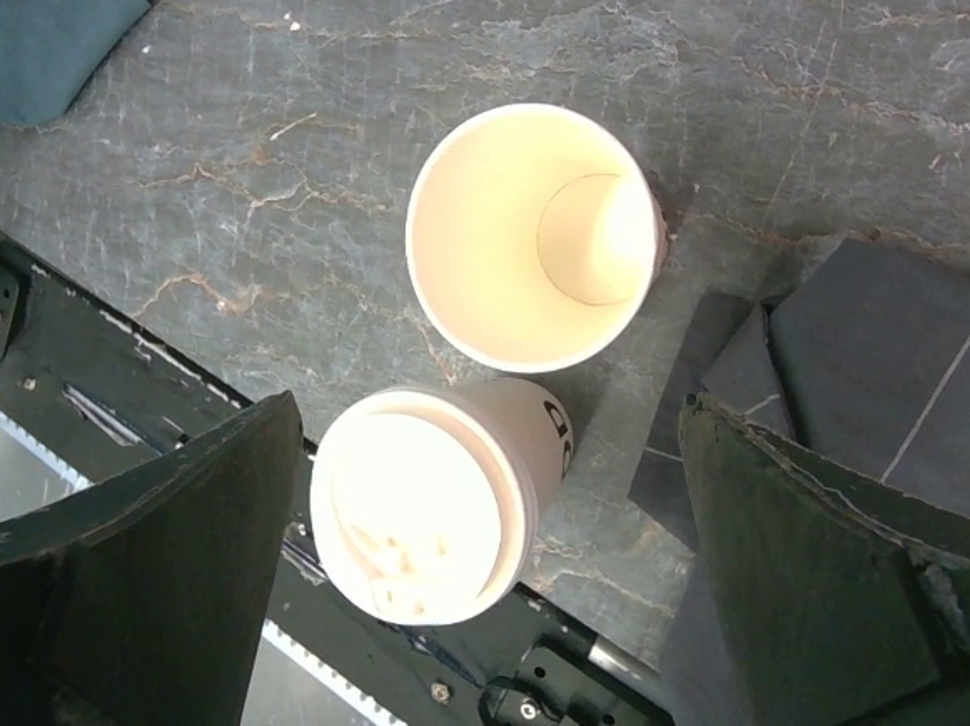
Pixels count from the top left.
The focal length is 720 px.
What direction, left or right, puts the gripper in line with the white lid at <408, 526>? left
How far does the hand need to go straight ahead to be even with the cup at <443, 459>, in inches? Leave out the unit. 1.6
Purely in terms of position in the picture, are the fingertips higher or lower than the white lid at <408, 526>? higher
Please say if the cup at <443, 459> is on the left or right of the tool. left
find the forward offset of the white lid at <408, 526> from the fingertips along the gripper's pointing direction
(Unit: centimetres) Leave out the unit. 2.9
